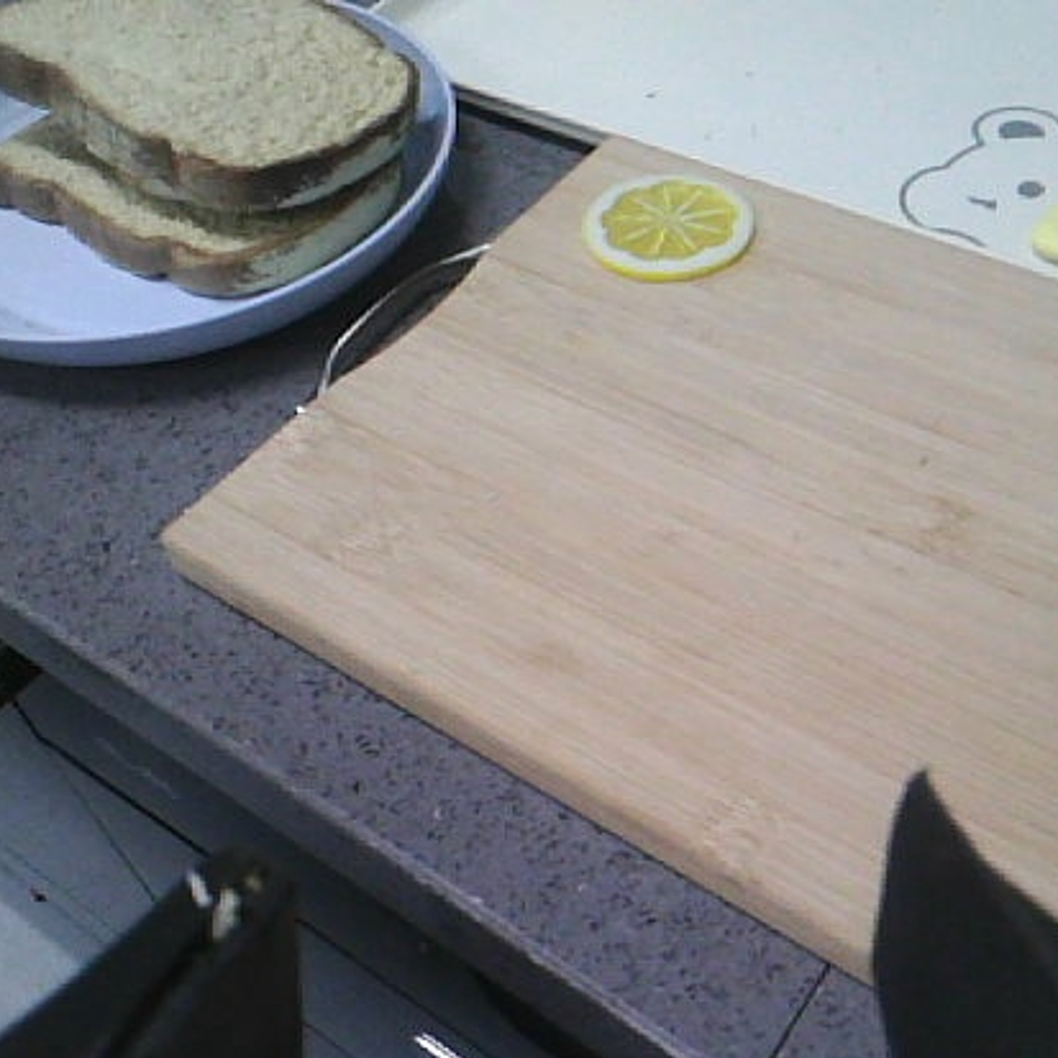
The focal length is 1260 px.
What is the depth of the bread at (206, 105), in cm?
43.9
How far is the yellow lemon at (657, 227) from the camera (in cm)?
43.3
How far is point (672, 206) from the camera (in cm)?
44.1
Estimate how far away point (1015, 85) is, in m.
0.508
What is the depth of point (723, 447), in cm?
37.3
